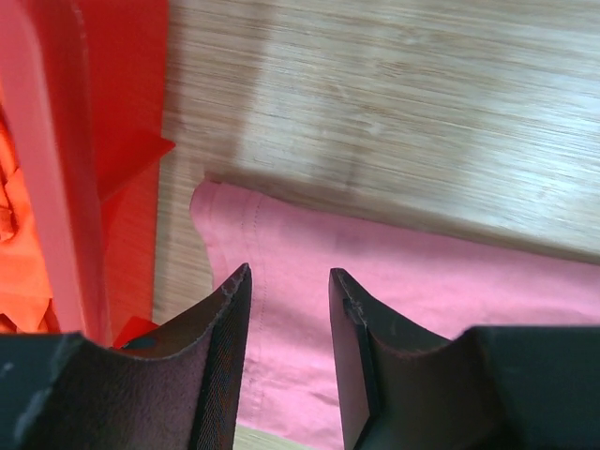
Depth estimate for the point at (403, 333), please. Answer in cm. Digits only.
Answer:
7.8
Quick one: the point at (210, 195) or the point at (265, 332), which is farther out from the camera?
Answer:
point at (265, 332)
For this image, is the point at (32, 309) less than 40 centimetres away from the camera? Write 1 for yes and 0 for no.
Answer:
1
